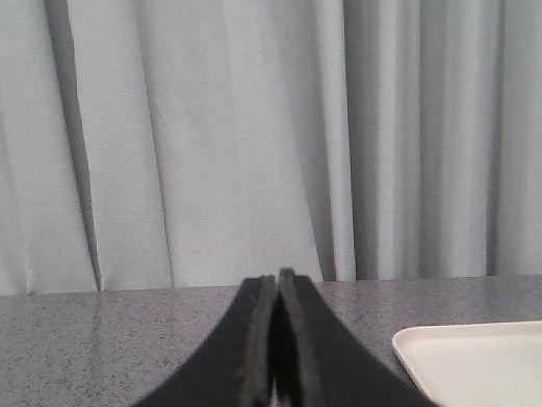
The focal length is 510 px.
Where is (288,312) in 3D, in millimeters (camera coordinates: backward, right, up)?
(-102, 4, -22)

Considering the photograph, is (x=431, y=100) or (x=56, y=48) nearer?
(x=56, y=48)

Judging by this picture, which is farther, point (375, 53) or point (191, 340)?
point (375, 53)

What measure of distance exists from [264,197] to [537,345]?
328 mm

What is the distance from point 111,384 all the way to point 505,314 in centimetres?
38.4

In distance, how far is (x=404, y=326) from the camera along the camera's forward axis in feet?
1.652

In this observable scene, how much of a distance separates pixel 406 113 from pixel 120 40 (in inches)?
14.24

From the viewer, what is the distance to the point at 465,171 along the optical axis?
0.649m

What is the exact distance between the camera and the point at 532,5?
2.103 ft

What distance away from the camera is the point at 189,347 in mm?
469

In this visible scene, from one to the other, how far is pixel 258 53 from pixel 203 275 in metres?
0.283

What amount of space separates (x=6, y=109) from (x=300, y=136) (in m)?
0.347

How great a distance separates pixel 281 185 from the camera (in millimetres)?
631

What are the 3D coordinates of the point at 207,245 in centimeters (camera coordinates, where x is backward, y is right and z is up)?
(-65.0, -8.1, -5.3)

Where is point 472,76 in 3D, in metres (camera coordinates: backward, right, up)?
(-0.625, 0.248, 0.156)

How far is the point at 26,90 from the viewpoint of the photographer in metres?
0.592

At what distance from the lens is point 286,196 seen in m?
0.635

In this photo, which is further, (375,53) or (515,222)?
(515,222)

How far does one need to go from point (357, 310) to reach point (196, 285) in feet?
0.705

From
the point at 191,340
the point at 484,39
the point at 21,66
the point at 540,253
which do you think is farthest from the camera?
the point at 540,253

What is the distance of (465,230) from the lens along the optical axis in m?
0.662

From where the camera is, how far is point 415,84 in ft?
2.155

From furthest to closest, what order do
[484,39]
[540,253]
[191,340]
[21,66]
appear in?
[540,253], [484,39], [21,66], [191,340]
